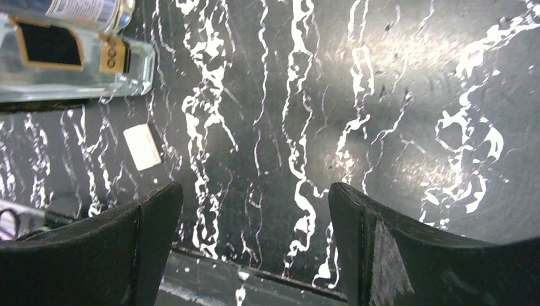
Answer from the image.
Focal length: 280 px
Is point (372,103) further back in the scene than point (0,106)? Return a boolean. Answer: false
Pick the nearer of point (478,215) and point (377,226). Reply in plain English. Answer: Of point (478,215) and point (377,226), nearest the camera position is point (377,226).
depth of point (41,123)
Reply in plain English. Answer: From where the picture was taken, point (41,123) is about 0.444 m away.
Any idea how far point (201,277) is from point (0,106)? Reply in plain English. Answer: The estimated distance from point (0,106) to point (201,277) is 0.321 m.
